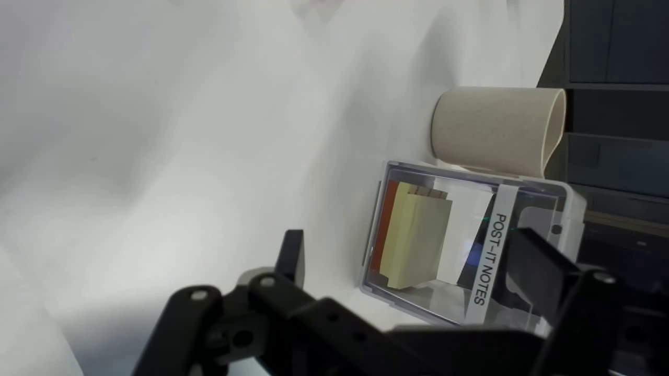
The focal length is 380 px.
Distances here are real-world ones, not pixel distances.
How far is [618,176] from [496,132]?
5.317 meters

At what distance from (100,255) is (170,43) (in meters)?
0.093

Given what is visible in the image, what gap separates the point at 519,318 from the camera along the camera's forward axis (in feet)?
0.816

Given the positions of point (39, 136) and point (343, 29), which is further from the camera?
point (343, 29)

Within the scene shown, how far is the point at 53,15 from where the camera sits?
130 mm

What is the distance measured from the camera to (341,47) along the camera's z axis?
24.9 cm

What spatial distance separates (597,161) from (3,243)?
550.7 cm

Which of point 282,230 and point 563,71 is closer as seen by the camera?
point 282,230

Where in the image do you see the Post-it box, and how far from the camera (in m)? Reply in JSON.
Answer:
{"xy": [493, 251], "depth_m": 0.255}

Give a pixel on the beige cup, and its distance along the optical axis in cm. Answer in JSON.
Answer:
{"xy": [488, 131], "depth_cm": 33.7}

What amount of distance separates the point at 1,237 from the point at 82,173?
33 mm

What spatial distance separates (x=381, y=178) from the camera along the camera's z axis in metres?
0.320

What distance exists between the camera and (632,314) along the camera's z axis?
108 millimetres

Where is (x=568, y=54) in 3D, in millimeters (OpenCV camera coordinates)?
(2338, -1382, 3877)

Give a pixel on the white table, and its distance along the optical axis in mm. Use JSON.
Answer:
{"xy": [209, 166], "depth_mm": 190}

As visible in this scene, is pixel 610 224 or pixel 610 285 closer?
pixel 610 285

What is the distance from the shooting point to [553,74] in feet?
12.487

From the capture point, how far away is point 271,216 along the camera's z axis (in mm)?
231

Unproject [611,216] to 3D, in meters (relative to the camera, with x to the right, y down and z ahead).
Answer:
(3.416, 0.317, 4.788)

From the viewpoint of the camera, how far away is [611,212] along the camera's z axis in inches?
189.57
